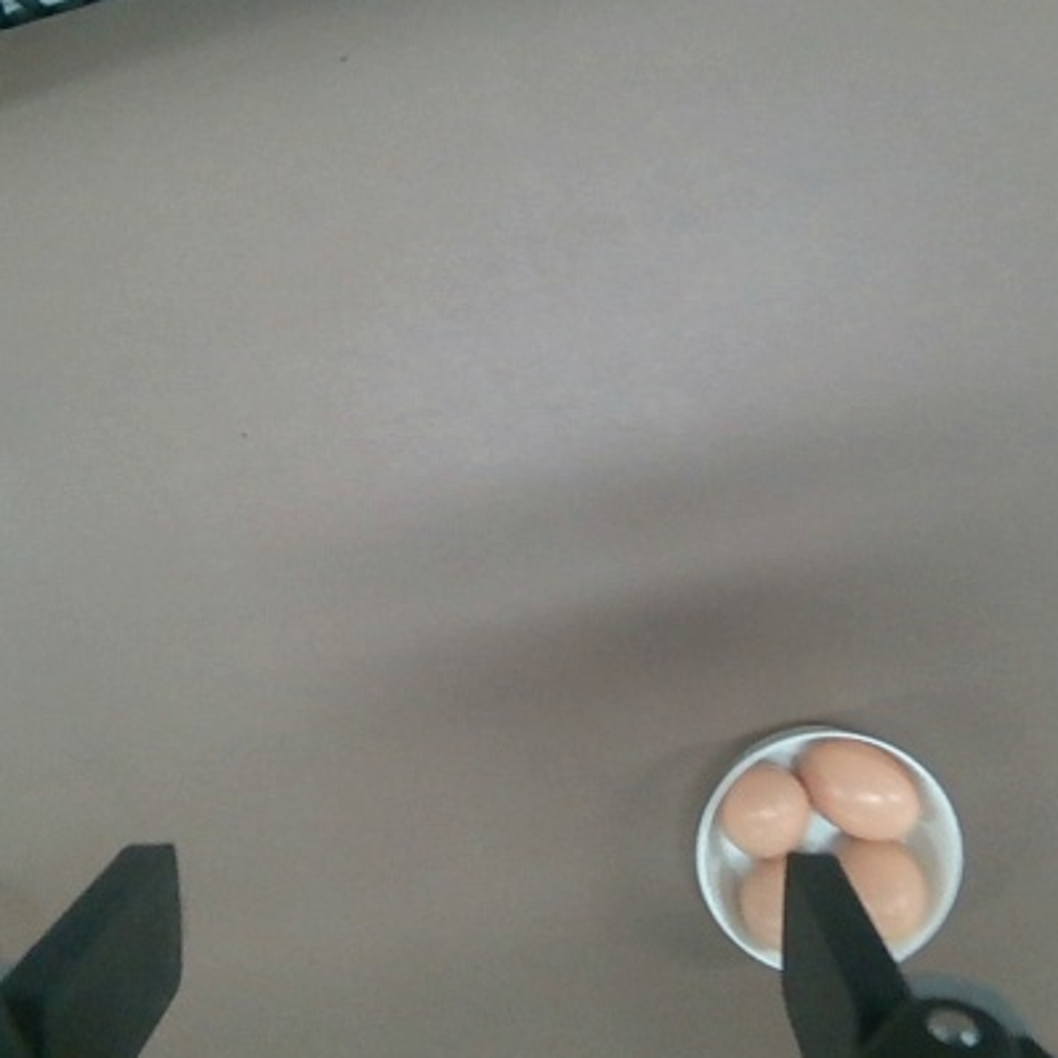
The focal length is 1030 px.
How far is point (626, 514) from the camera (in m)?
0.511
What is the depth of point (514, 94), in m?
0.495
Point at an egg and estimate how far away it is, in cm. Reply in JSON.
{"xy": [862, 790], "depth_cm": 47.2}
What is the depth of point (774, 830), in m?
0.469
